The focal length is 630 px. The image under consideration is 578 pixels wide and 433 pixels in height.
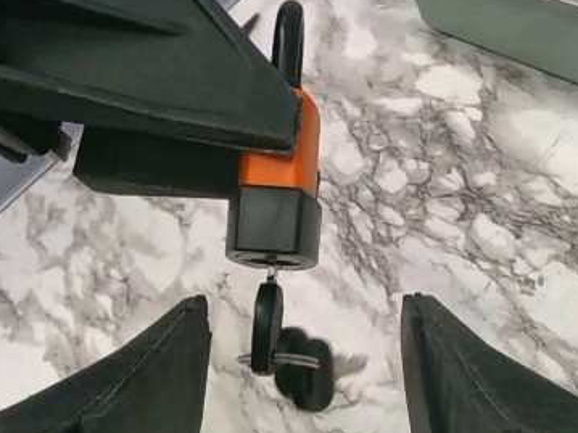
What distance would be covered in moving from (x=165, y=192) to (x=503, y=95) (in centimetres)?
35.0

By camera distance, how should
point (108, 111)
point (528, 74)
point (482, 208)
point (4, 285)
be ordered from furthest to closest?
point (4, 285) > point (528, 74) > point (482, 208) > point (108, 111)

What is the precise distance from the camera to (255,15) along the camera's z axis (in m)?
0.634

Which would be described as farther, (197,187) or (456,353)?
(197,187)

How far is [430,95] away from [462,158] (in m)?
0.070

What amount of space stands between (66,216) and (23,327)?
4.24 inches

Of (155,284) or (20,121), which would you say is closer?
(20,121)

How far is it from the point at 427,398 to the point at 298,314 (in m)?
0.344

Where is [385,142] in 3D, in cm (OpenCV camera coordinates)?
(7.7, -5.8, 49.6)

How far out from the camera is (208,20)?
0.151 metres

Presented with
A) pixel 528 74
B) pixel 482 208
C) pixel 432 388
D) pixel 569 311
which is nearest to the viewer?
pixel 432 388

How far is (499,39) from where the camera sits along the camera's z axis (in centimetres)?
47.4

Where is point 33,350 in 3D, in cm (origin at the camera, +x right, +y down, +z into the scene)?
(-20.7, 10.9, 52.3)

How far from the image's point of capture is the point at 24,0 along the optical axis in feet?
0.485

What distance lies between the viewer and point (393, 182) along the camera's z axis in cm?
47.4

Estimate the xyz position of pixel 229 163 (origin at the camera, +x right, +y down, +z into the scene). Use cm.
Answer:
(-1.8, -1.6, 19.5)

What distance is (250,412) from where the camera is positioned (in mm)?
423

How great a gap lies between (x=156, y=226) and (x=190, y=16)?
404 millimetres

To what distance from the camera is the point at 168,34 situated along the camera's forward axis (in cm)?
15.0

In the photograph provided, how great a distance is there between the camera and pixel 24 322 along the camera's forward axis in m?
0.542

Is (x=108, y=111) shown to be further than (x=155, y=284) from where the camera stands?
No

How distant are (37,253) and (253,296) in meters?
0.229

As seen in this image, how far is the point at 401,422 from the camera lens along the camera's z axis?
1.250 feet
